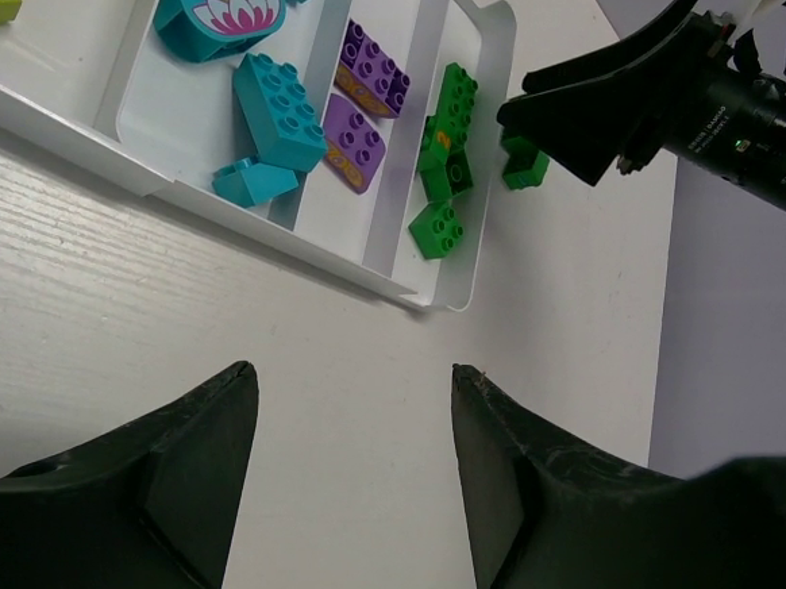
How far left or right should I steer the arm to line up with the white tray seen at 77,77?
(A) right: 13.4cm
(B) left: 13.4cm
(B)
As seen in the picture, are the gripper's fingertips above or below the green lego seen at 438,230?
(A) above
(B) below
(B)
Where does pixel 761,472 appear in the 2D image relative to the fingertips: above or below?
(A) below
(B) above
(A)
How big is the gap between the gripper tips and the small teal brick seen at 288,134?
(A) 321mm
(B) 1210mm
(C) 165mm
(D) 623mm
(C)
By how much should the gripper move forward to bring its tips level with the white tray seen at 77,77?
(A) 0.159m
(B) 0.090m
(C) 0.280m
(A)
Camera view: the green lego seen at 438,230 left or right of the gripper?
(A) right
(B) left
(A)
